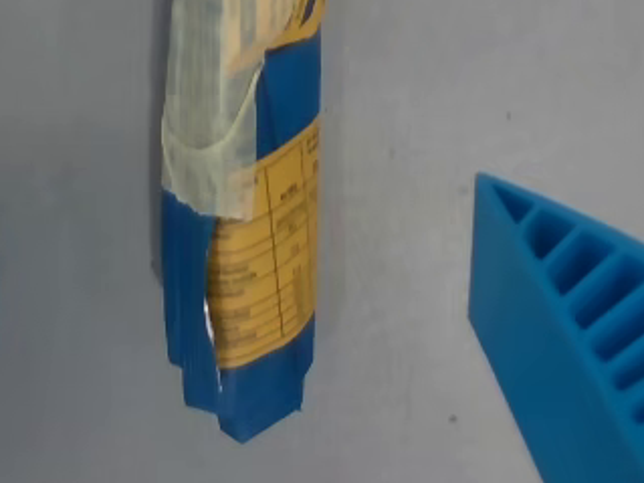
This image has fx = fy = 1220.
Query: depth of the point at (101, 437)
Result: 32.3 cm from the camera.
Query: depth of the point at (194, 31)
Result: 24.6 cm from the camera.
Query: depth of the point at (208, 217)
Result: 25.9 cm from the camera.
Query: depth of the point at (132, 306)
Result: 30.5 cm from the camera.
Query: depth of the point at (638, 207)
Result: 30.4 cm from the camera.
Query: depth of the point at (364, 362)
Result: 31.9 cm from the camera.
